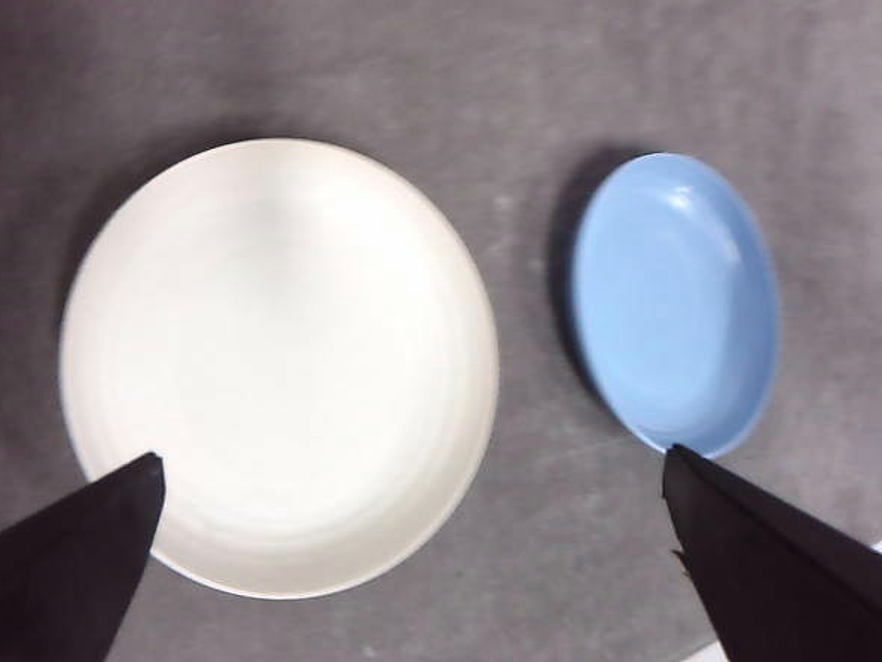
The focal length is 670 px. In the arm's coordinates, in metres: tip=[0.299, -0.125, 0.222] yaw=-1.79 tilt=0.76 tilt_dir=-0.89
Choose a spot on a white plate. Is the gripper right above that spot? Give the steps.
White plate: at (278, 328)
Where the gripper would land: (184, 460)
Offset right in the image ~ 0.040 m
Offset up in the image ~ 0.061 m
Image right, in the arm's axes = (cos(yaw), sin(yaw)) = (cos(-1.79), sin(-1.79)) = (-0.217, -0.976)
Image up, in the arm's axes = (-sin(yaw), cos(yaw)) = (0.976, -0.217)
Move = offset right * image right + offset up * image up = 0.040 * (-0.217, -0.976) + 0.061 * (0.976, -0.217) = (0.051, -0.052) m
New position = tip + move = (0.299, -0.125) + (0.051, -0.052) = (0.350, -0.177) m
Length of the move = sqrt(0.051**2 + (-0.052)**2) = 0.073 m
Lined up (within 0.02 m)? 0.073 >= 0.02, so no
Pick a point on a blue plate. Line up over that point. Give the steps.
Blue plate: at (676, 301)
Where the gripper would land: (184, 460)
Offset right in the image ~ 0.321 m
Offset up in the image ~ 0.102 m
Image right, in the arm's axes = (cos(yaw), sin(yaw)) = (cos(-1.79), sin(-1.79)) = (-0.217, -0.976)
Image up, in the arm's axes = (-sin(yaw), cos(yaw)) = (0.976, -0.217)
Move = offset right * image right + offset up * image up = 0.321 * (-0.217, -0.976) + 0.102 * (0.976, -0.217) = (0.030, -0.335) m
New position = tip + move = (0.299, -0.125) + (0.030, -0.335) = (0.329, -0.460) m
Length of the move = sqrt(0.030**2 + (-0.335)**2) = 0.336 m
Lined up before the move (within 0.02 m)? 0.336 >= 0.02, so no
